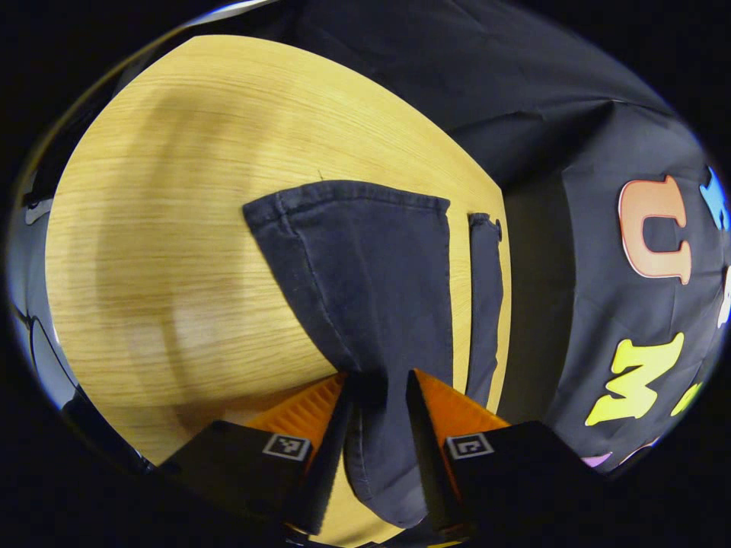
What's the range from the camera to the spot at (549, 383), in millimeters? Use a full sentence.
The distance between the lens and the spot at (549, 383) is 459 millimeters.
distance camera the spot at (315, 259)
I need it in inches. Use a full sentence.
The range from the camera to the spot at (315, 259) is 4 inches.
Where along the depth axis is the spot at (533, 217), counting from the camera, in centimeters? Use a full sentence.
Looking through the camera, the spot at (533, 217) is about 49 centimeters away.
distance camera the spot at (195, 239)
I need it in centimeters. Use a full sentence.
Along the camera's viewing axis, the spot at (195, 239) is 8 centimeters out.
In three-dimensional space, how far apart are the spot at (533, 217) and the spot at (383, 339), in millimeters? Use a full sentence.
The estimated distance from the spot at (383, 339) to the spot at (533, 217) is 573 millimeters.
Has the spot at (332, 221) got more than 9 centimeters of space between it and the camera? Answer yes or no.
yes
